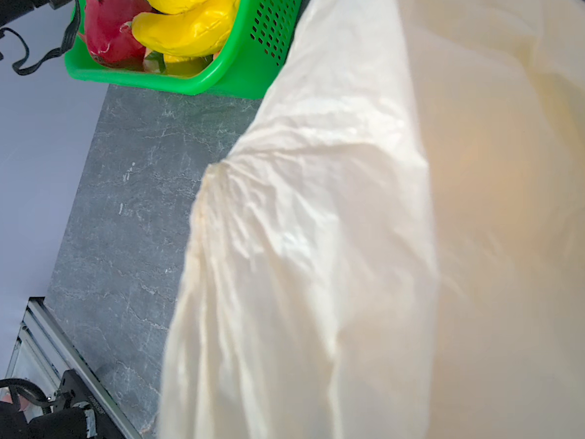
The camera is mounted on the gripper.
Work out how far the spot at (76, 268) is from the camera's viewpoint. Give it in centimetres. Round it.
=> Around 64 cm.
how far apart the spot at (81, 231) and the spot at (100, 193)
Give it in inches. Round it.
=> I get 3 in.
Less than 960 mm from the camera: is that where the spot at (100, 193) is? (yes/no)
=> yes
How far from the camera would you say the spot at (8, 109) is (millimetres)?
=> Close to 612 mm.
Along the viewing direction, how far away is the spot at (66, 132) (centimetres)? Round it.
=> Estimated at 67 cm.
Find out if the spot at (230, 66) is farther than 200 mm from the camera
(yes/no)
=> yes
